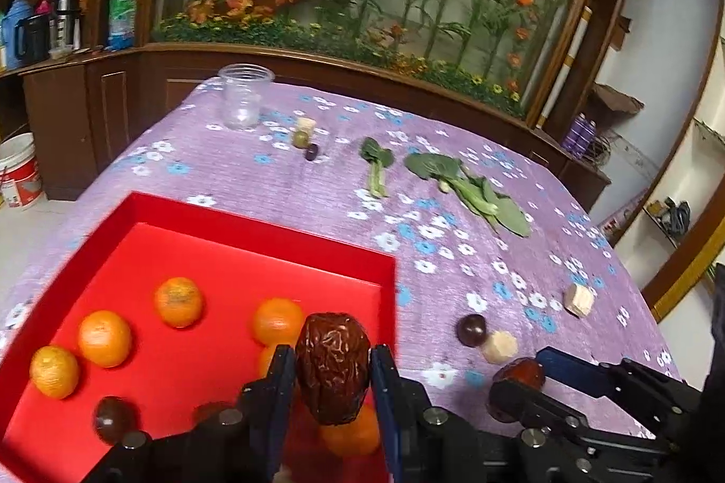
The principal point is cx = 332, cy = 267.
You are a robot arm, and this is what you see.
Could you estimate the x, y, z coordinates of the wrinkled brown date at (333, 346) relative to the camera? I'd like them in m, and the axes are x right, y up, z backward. [0.000, -0.026, -0.107]
